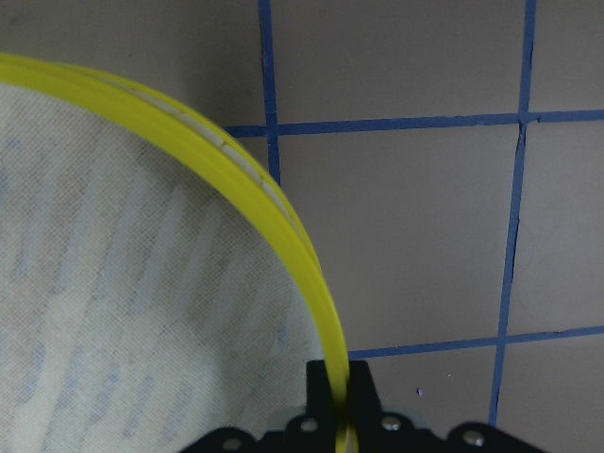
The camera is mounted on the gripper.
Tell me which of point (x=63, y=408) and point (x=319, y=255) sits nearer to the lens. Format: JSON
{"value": "point (x=63, y=408)"}

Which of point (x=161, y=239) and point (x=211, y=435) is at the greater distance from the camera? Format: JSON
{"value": "point (x=161, y=239)"}

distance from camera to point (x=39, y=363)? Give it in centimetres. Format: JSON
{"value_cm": 17}

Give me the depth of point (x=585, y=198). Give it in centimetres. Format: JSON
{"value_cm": 45}

